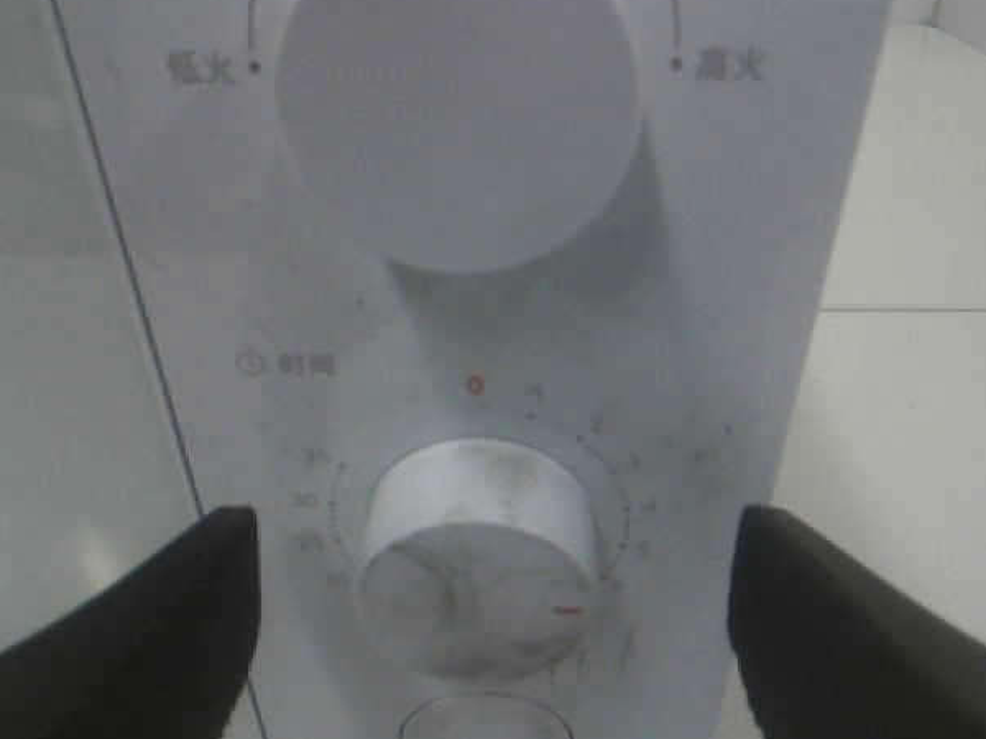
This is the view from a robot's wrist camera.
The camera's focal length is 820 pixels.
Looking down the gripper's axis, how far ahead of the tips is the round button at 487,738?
2.7cm.
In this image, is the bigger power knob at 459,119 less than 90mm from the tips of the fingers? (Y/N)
Y.
